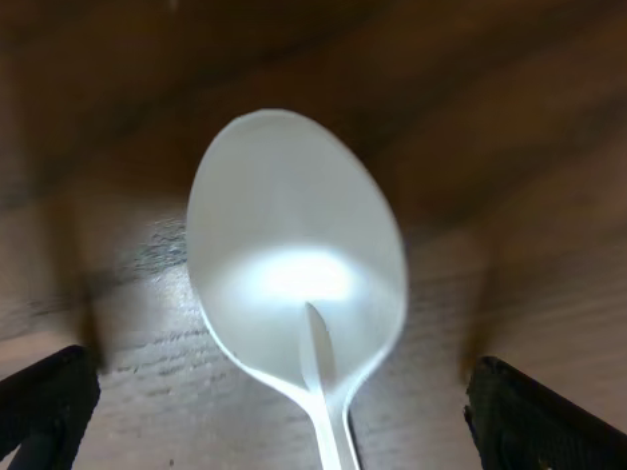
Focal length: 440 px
The white spoon at column 300, row 278 is at a depth of 8.3 centimeters.
With respect to the gripper tips, the lateral displacement of the white spoon at column 300, row 278 is 0.4 centimeters right.
In end-effector coordinates, the vertical delta from the gripper's pointing axis to the white spoon at column 300, row 278 is 2.8 centimeters up.
